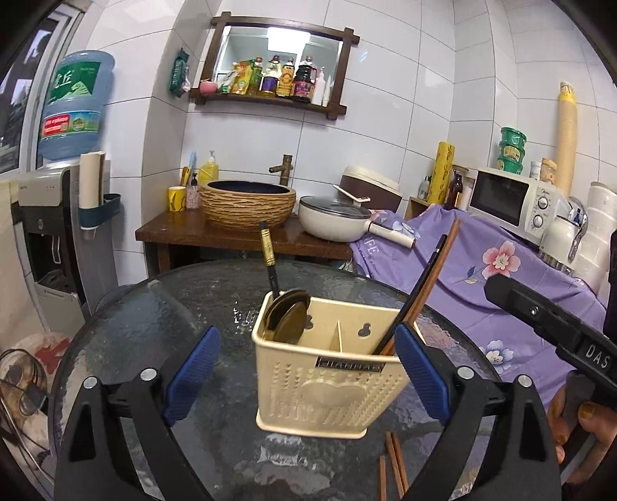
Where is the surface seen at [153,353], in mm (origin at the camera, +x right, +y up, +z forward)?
(-233, -141, 280)

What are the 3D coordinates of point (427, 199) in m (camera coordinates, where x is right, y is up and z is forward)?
(0.668, 0.335, 1.184)

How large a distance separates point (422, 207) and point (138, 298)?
52.93 inches

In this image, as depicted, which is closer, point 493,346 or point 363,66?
point 493,346

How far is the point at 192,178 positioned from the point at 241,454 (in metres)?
1.096

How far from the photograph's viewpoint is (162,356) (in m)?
0.283

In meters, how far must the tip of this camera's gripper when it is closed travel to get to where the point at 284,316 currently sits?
0.061

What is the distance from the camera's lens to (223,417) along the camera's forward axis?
224 mm

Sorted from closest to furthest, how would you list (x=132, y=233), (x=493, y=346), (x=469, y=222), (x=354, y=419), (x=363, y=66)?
1. (x=354, y=419)
2. (x=493, y=346)
3. (x=132, y=233)
4. (x=469, y=222)
5. (x=363, y=66)

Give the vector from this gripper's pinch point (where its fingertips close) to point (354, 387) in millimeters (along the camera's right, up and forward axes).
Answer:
(39, -73, 44)

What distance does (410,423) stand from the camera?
245 mm

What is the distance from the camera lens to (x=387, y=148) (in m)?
1.156

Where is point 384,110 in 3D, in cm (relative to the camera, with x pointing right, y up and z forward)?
(41.7, 81.5, 105.7)

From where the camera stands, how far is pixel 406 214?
1330 millimetres

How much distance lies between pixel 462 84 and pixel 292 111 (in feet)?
3.608

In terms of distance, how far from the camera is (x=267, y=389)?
18.5 centimetres

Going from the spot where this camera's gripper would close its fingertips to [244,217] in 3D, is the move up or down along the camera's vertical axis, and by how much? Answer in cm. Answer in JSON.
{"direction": "up", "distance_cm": 17.7}

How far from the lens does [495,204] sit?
2.551 feet

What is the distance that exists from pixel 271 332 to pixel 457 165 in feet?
4.251

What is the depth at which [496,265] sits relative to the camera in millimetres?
655

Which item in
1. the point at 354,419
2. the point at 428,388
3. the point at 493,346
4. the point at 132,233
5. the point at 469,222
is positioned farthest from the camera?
the point at 469,222

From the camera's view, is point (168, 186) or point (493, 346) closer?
point (493, 346)

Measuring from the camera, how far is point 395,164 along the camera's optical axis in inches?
47.23

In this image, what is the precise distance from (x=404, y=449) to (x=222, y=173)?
1.228 metres

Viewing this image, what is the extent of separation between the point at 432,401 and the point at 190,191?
1.116m

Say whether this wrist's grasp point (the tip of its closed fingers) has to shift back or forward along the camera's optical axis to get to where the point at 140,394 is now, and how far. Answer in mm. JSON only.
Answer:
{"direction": "back", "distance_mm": 75}
